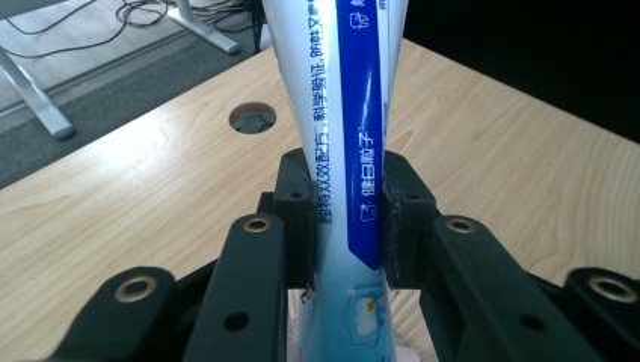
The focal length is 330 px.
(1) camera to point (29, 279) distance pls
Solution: ~23.1 cm
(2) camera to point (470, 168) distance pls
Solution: ~30.9 cm
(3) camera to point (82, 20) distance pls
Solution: ~152.3 cm
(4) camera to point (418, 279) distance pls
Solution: ~8.4 cm
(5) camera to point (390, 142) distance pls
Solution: ~32.4 cm
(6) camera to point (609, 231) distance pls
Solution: ~27.4 cm
